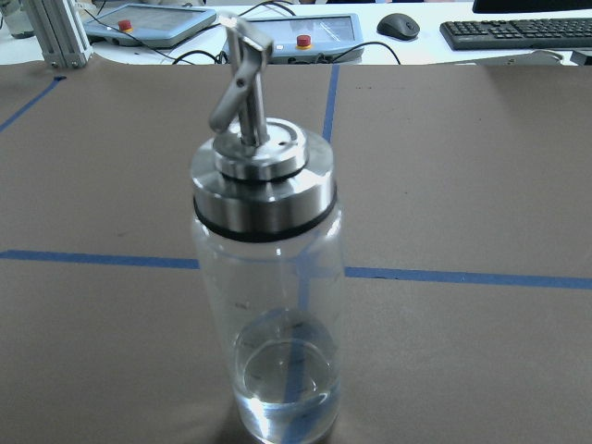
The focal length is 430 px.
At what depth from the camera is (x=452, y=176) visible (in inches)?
16.26

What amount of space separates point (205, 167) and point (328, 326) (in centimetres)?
8.7

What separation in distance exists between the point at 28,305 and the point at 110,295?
6.0 cm

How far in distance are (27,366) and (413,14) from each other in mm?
1149

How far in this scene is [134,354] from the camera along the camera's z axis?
0.918ft

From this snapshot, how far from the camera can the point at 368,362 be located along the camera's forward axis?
27.0 centimetres

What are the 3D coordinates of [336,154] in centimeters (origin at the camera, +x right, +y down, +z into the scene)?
(4.1, -7.0, 45.0)

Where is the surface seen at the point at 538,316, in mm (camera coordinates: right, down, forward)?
(164, 65, 290)

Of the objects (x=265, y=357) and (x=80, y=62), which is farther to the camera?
(x=80, y=62)

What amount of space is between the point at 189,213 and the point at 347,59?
2.054ft

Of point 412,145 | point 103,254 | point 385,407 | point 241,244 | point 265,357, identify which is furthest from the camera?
point 412,145

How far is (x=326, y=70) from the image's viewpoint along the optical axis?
24.03 inches

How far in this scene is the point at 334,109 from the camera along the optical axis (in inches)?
20.67

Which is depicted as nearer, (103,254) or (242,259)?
(242,259)

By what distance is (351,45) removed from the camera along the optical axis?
87.5cm

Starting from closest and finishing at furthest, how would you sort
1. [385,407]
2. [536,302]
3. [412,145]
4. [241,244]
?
[241,244] < [385,407] < [536,302] < [412,145]

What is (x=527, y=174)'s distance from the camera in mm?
411

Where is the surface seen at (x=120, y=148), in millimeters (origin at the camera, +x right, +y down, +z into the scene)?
(-196, -80, 475)

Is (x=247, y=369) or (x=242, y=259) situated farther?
(x=247, y=369)

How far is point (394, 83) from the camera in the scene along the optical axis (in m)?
0.572

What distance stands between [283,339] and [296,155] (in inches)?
2.94

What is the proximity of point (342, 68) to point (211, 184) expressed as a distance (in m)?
0.529

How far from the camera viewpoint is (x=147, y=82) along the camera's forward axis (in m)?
0.603
